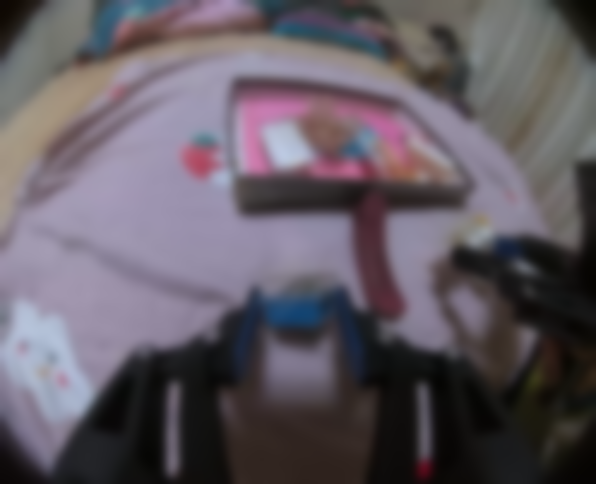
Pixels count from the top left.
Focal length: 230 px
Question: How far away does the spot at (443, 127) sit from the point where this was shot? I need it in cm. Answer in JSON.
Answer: {"value_cm": 41.0}

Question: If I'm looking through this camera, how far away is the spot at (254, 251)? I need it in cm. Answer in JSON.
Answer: {"value_cm": 16.3}

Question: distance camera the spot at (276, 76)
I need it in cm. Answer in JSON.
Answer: {"value_cm": 36.1}

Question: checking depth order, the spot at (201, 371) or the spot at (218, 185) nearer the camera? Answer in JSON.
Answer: {"value": "spot at (201, 371)"}

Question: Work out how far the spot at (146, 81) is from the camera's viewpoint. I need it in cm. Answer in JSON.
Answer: {"value_cm": 28.5}

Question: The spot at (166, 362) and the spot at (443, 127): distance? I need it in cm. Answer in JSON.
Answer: {"value_cm": 59.8}

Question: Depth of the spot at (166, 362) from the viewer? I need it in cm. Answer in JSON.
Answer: {"value_cm": 6.2}

